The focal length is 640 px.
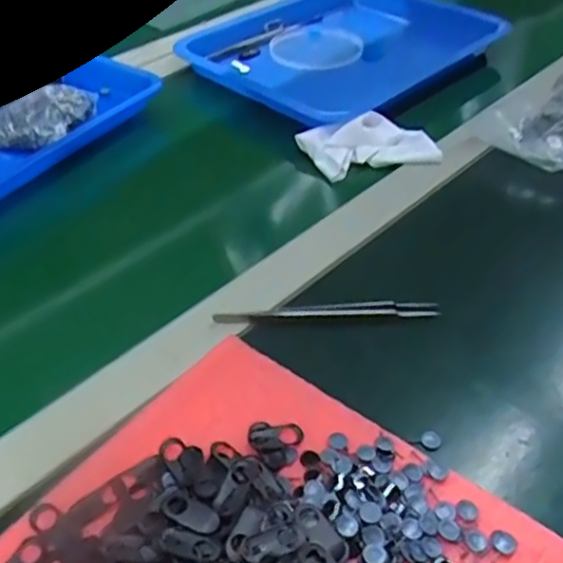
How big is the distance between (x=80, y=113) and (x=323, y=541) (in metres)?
0.476

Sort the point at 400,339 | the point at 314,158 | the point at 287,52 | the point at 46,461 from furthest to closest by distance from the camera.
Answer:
the point at 287,52
the point at 314,158
the point at 400,339
the point at 46,461

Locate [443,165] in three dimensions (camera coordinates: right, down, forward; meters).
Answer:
(0.151, -0.108, 0.598)

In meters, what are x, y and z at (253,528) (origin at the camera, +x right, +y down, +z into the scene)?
(-0.014, 0.124, 0.323)

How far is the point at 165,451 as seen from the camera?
1.166 ft

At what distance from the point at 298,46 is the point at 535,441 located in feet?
1.927

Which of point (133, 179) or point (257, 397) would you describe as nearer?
point (257, 397)

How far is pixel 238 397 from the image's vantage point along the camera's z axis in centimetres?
39.1

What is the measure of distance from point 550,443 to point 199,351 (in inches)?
8.68

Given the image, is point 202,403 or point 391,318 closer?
point 202,403

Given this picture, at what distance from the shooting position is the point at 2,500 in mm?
351

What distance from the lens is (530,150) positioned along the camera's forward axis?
592 mm

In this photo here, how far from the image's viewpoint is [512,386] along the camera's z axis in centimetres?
41.3

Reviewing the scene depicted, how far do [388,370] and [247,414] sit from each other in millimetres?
96

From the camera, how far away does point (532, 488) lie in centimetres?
36.5

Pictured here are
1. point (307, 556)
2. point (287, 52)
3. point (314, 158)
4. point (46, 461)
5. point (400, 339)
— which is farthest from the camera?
point (287, 52)

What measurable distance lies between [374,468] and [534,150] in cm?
37.2

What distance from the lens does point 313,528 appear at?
32.4 cm

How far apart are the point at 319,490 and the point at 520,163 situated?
0.401 metres

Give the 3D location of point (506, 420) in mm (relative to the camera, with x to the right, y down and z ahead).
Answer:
(136, 84, 392)

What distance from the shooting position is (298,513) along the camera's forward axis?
330 mm

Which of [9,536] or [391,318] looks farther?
[391,318]

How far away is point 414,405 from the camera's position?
0.395 m
